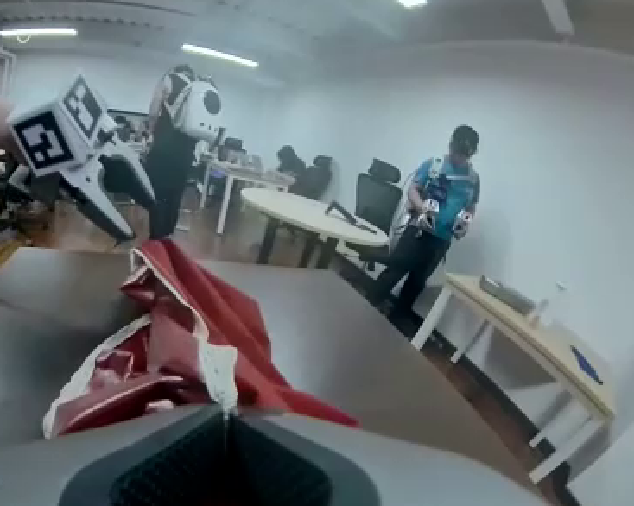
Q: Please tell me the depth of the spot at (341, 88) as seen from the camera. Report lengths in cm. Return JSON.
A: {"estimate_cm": 343}
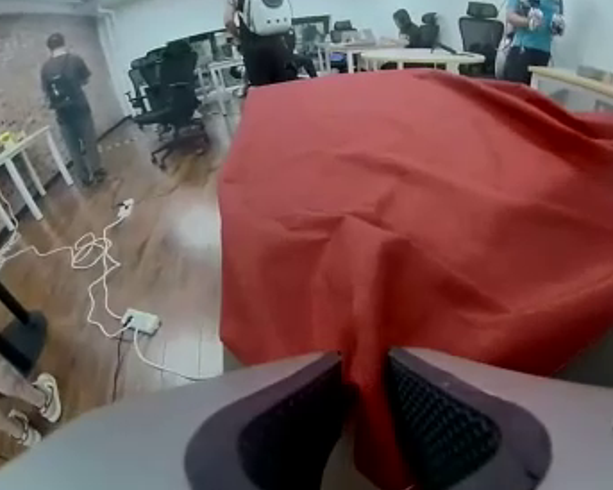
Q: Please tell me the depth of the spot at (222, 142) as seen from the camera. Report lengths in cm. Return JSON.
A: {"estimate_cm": 278}
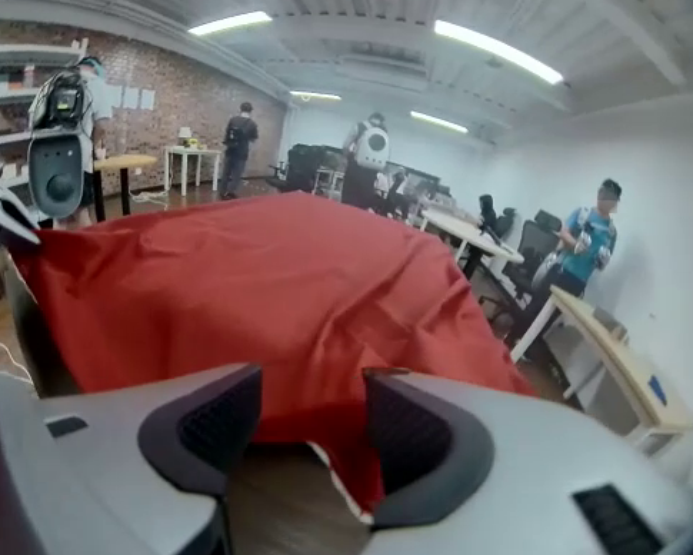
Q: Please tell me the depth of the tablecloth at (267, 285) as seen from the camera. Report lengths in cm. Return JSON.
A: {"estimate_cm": 33}
